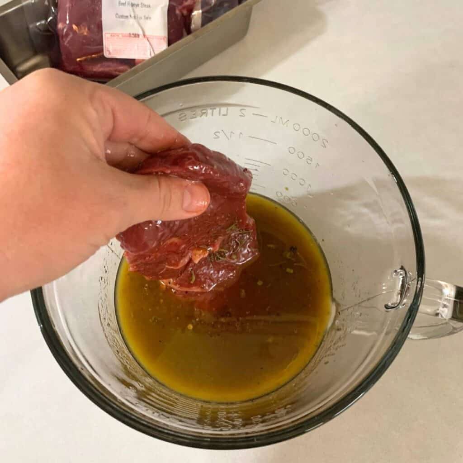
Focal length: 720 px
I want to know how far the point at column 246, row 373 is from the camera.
about 44.8cm
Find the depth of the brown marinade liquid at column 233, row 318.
about 46.8cm
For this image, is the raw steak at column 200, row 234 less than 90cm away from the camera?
yes
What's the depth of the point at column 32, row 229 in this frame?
about 31.2cm
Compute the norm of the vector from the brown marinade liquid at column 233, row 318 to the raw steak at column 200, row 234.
about 7.6cm
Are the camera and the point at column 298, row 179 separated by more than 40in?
no
